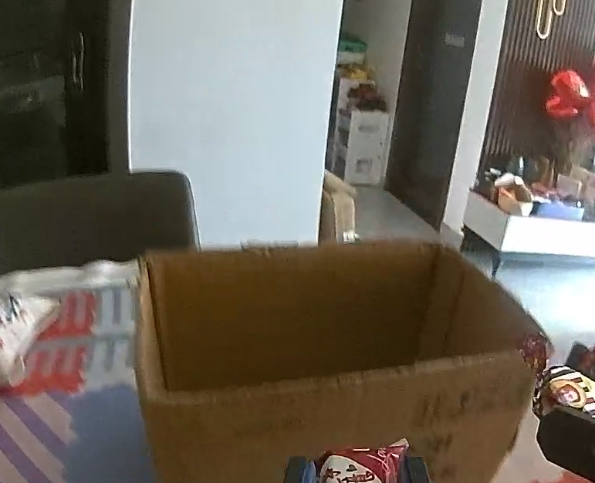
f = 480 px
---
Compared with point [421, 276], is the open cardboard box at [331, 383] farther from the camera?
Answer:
no
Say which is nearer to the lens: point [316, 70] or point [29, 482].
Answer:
point [29, 482]
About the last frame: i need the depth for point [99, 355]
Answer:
0.457m
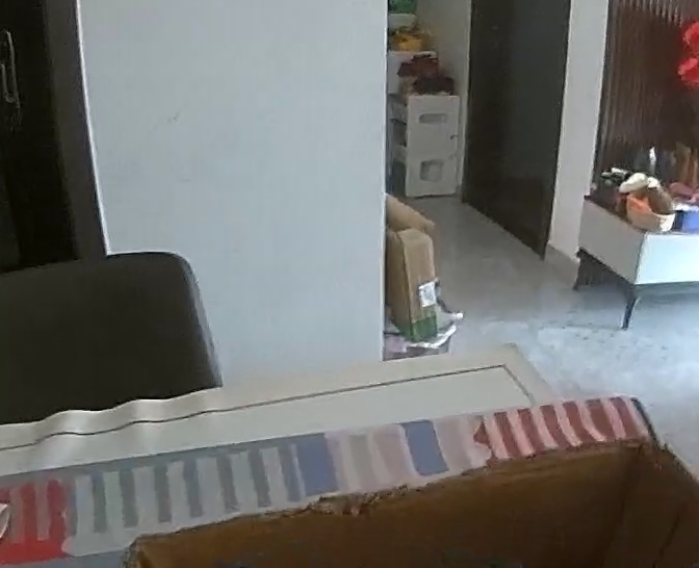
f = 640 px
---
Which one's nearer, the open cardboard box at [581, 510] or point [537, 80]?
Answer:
the open cardboard box at [581, 510]
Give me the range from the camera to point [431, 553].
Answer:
0.255m
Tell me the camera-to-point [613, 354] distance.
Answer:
2.062m
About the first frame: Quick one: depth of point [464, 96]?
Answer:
2.696m
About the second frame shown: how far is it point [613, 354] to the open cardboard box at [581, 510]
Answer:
1.962m
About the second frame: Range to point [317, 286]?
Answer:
1.447m
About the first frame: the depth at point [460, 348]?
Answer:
0.350m
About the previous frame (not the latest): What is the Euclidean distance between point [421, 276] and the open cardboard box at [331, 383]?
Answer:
0.190m
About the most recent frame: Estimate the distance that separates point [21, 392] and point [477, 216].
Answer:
3.018m
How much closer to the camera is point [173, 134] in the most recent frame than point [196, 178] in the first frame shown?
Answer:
0.202m
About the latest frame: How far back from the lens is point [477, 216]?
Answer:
3.374m
